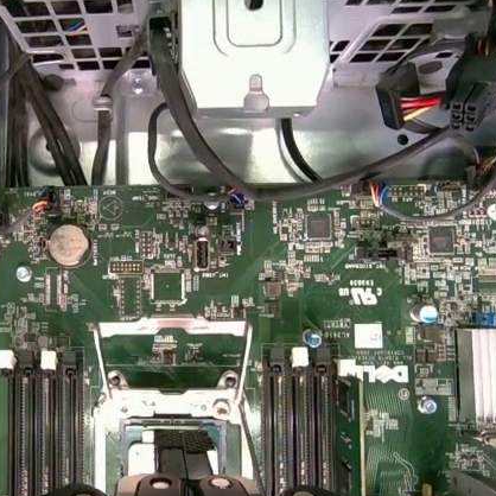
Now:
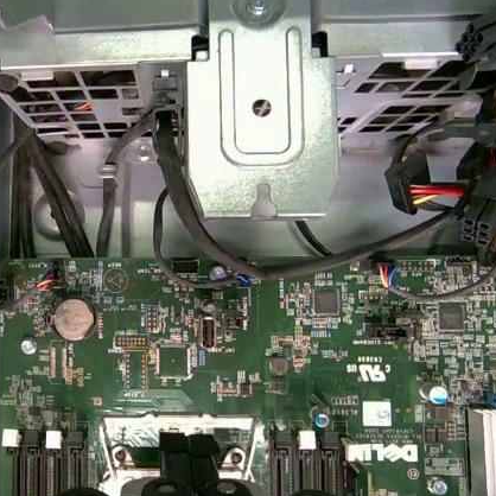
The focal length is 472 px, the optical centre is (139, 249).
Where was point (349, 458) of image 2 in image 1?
[341, 374]
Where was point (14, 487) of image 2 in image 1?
[10, 411]
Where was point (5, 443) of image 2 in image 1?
[0, 364]
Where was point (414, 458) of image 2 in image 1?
[405, 379]
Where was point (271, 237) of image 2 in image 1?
[264, 169]
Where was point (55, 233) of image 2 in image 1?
[50, 166]
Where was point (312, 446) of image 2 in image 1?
[305, 363]
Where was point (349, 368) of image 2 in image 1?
[341, 291]
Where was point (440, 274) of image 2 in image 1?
[431, 199]
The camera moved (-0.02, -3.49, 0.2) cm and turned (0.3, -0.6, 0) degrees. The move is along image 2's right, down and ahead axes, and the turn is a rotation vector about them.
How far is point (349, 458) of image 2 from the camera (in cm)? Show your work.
In image 1: (341, 374)
Lens distortion: small
Without the rotation = (341, 374) rotated by (-0.3, 0.6, 0) degrees = (347, 377)
Shift in y = 377 - 458 = -81 px
Pixels from centre = 377 - 249 = 128 px
Depth = (focal length · move down - pixels from centre · move ahead) / shift = (472 · (-3.49) - 128 · 0.2) / (-81) = (-1647.28 - 25.6) / (-81) = -1672.88 / (-81) = 20.7 cm
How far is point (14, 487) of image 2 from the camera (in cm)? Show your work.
In image 1: (10, 411)
Lens distortion: small
Without the rotation = (10, 411) rotated by (-0.3, 0.6, 0) degrees = (15, 413)
Shift in y = 413 - 487 = -74 px
Pixels from centre = 413 - 249 = 164 px
Depth = (focal length · move down - pixels from centre · move ahead) / shift = (472 · (-3.49) - 164 · 0.2) / (-74) = (-1647.28 - 32.8) / (-74) = -1680.08 / (-74) = 22.7 cm
